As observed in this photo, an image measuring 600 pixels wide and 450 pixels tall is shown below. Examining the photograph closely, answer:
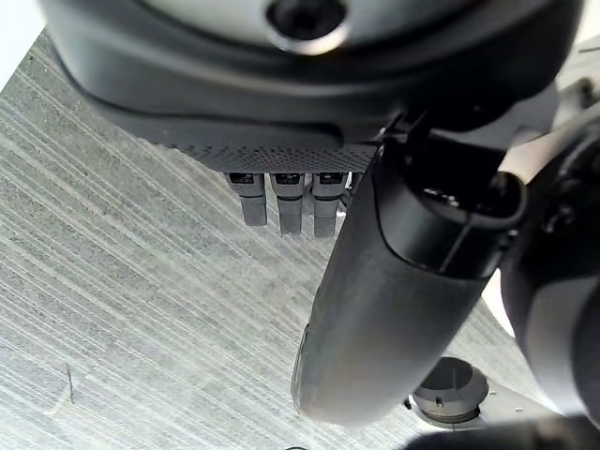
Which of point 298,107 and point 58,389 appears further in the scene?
point 58,389

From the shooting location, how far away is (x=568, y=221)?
0.095 metres

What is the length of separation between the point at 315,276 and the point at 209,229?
9.10 inches

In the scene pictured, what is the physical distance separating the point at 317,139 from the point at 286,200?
9.3 cm

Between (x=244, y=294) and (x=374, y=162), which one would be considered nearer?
(x=374, y=162)

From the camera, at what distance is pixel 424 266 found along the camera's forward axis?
58 millimetres

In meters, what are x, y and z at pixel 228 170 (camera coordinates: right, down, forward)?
(-0.026, -0.020, 0.086)

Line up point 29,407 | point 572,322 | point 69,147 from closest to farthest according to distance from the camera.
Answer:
point 572,322, point 69,147, point 29,407

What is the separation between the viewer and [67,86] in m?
0.468

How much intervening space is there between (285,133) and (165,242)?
562mm

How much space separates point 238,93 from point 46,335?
0.755 meters

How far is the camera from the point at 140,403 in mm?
612

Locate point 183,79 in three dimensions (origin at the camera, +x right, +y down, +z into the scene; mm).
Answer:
(-23, -27, 50)

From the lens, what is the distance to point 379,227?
0.059 m

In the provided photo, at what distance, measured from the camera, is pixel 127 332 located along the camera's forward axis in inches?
22.58

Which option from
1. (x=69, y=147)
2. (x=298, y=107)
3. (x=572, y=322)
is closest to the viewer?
(x=298, y=107)

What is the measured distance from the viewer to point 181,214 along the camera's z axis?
53.5 centimetres

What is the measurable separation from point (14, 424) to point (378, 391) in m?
0.909

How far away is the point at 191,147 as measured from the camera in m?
0.072

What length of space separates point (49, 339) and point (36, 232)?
21.9 centimetres

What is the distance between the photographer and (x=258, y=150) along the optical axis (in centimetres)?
7.2

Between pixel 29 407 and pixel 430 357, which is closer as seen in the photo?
pixel 430 357

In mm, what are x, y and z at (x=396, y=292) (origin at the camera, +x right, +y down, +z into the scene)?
(18, 13, 62)
